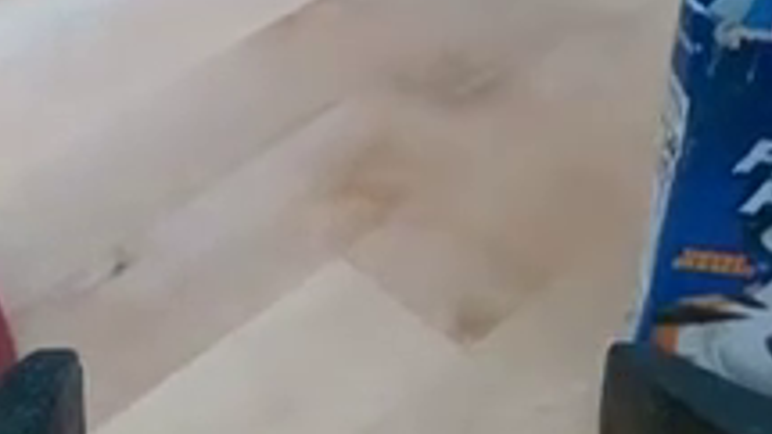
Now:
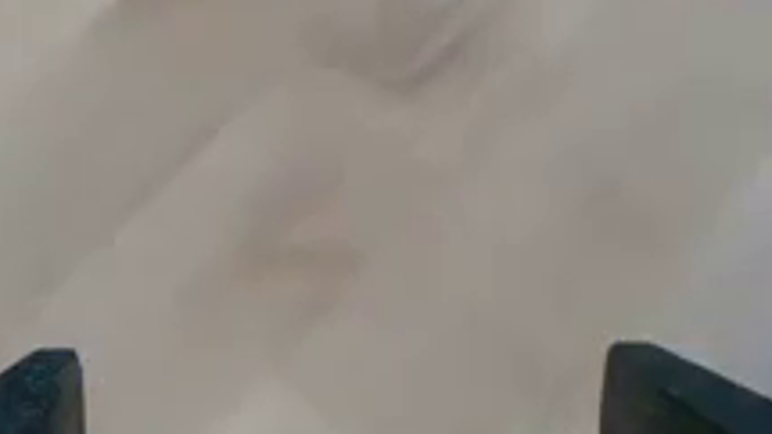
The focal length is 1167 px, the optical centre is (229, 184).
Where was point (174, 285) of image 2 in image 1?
[279, 200]
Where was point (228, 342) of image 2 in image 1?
[313, 236]
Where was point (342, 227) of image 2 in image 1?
[399, 179]
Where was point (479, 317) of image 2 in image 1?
[486, 237]
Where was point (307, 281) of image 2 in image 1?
[371, 206]
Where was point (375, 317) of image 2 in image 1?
[415, 231]
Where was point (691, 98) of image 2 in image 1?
[645, 129]
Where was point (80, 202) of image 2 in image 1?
[217, 149]
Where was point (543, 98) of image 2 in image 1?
[545, 120]
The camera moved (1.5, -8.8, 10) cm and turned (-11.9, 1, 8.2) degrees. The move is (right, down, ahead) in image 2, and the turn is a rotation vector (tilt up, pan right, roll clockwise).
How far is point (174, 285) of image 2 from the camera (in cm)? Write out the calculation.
Match in image 1: (279, 200)
Lens distortion: small
With the camera's turn undone = (279, 200) rotated by (11.9, -1, -8.2) degrees = (244, -50)
Disparity in y = -50 - 285 = -335 px
Pixels from centre = -50 - 184 = -234 px
Depth = (focal length × move down - pixels from centre × move ahead) / disparity = (1167 × (-8.8) - (-234) × 10) / (-335) = (-10269.6 - (-2340)) / (-335) = -7929.6 / (-335) = 23.7 cm
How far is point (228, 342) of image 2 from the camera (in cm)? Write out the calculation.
Match in image 1: (313, 236)
Lens distortion: small
With the camera's turn undone = (313, 236) rotated by (11.9, -1, -8.2) degrees = (283, -19)
Disparity in y = -19 - 342 = -361 px
Pixels from centre = -19 - 184 = -203 px
Depth = (focal length × move down - pixels from centre × move ahead) / disparity = (1167 × (-8.8) - (-203) × 10) / (-361) = (-10269.6 - (-2030)) / (-361) = -8239.6 / (-361) = 22.8 cm
